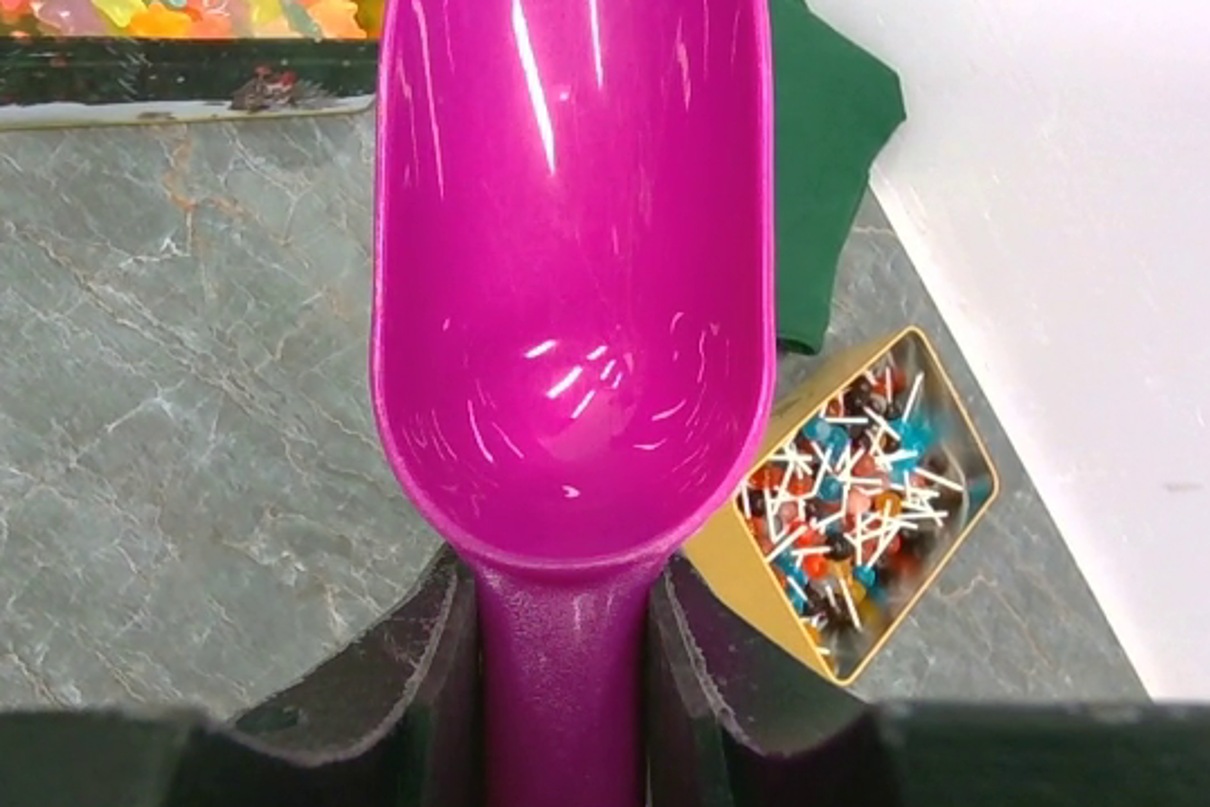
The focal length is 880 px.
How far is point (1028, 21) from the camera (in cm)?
49.1
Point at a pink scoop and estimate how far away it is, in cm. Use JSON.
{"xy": [574, 304], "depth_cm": 14.3}
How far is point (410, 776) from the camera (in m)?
0.067
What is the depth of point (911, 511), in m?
0.513
